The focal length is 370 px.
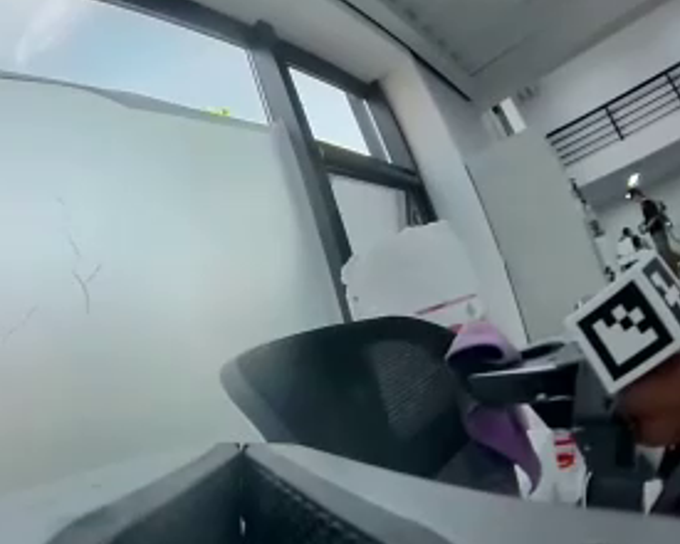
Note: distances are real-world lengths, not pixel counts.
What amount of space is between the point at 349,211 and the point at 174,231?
3.168 ft

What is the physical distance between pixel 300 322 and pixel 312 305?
0.096 m

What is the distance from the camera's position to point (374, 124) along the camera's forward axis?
94.04 inches

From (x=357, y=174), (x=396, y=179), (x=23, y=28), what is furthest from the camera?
(x=396, y=179)

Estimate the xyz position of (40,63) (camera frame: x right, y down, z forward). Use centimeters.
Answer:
(-87.6, -65.7, 79.3)

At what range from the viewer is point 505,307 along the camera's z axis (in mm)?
2095

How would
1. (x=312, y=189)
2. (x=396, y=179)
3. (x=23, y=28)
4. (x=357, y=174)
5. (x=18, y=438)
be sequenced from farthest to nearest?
(x=396, y=179) → (x=357, y=174) → (x=312, y=189) → (x=23, y=28) → (x=18, y=438)

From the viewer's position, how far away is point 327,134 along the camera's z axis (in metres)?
1.947

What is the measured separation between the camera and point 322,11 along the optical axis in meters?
1.613

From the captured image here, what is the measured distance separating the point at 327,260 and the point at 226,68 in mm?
955

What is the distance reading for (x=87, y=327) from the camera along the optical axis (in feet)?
2.343

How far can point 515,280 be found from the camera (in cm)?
208.8

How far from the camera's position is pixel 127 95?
983mm

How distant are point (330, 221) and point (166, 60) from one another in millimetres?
901

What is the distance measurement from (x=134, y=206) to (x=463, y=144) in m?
2.190

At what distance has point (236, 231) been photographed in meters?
1.154

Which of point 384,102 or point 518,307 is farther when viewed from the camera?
point 384,102

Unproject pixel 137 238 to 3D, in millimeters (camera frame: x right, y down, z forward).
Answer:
(-529, -88, 876)

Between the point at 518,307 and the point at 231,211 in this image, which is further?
the point at 518,307

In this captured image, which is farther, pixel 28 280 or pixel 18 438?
pixel 28 280

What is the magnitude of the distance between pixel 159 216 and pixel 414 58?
217.0cm

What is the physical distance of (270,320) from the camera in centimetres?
115.1

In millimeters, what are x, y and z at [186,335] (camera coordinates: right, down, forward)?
(-394, 171, 909)
